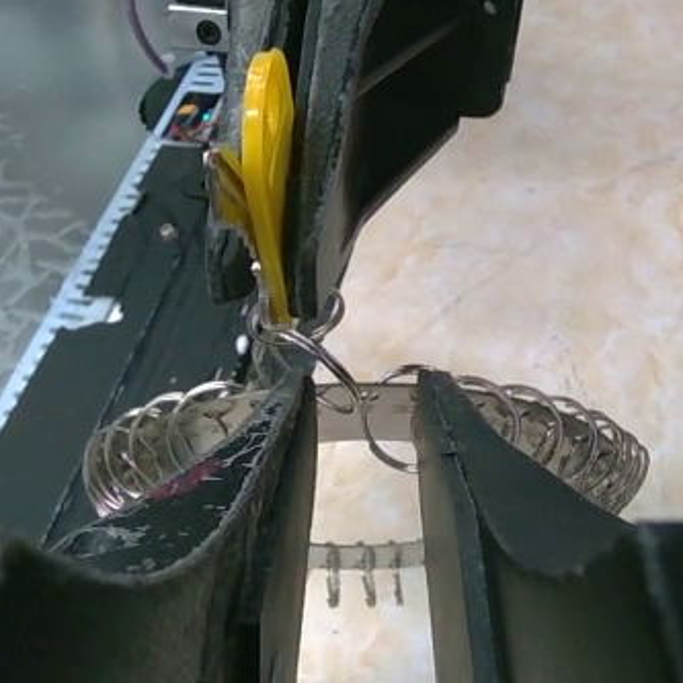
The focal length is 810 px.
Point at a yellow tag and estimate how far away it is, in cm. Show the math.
Location: (271, 109)
Endpoints: (264, 291), (269, 51)
Span in pixels = √((269 − 264)² + (291 − 51)²) = 240 px
Actual span ≈ 3.2 cm
Depth = focal length × actual span ÷ span in pixels = 810 × 3.2 ÷ 240 = 10.8 cm
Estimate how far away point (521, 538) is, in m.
0.074
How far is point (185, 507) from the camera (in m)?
0.084
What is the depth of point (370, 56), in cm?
13.0
